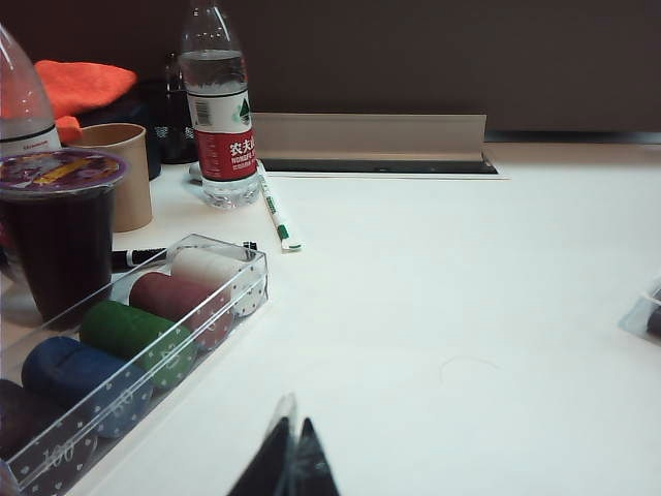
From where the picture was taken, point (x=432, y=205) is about 53.8 cm away.
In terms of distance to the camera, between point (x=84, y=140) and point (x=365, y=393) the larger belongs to point (x=84, y=140).
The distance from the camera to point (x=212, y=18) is 44.4 cm.
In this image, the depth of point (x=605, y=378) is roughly 30.6 cm.
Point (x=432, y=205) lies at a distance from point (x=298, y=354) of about 28.0 cm.
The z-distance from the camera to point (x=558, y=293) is 38.7 cm.
